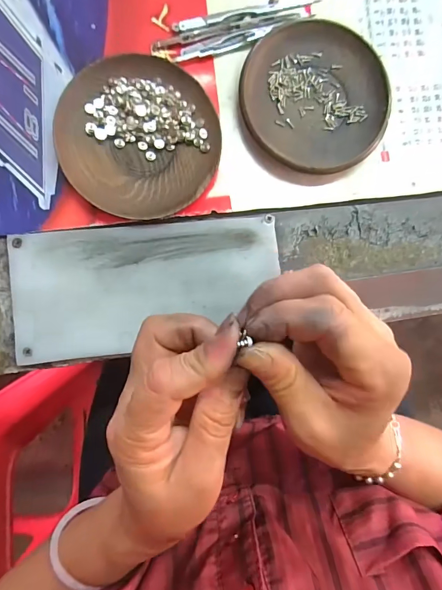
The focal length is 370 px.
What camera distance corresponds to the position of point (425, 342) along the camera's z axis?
3.346 ft

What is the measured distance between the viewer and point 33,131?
275 millimetres

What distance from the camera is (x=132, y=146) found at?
27.8cm

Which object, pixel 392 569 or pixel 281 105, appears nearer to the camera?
pixel 392 569

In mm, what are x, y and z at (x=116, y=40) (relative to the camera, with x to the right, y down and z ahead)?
(-79, -192, 283)

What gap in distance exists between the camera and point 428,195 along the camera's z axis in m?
0.30

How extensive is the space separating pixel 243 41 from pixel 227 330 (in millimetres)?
246

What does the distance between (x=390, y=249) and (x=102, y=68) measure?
0.845ft

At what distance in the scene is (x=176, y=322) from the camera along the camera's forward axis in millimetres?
180

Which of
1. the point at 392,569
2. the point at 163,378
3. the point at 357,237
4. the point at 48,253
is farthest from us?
the point at 357,237

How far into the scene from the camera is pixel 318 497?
271 millimetres

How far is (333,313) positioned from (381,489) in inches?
6.47

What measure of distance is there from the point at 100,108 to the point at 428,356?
3.441 ft

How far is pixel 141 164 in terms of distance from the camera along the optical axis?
0.28 m

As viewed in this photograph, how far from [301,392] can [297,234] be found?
0.16 meters

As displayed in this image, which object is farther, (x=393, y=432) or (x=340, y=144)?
(x=340, y=144)

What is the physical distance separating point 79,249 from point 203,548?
0.22 m

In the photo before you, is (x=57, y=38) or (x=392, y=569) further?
(x=57, y=38)

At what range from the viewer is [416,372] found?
3.393 feet

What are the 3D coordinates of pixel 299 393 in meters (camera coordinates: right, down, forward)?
(0.036, 0.046, 0.168)

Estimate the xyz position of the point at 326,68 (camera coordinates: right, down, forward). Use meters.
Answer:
(0.082, -0.176, 0.290)

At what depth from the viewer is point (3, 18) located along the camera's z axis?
275 millimetres

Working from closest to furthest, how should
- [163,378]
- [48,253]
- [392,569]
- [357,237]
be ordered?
[163,378] < [392,569] < [48,253] < [357,237]
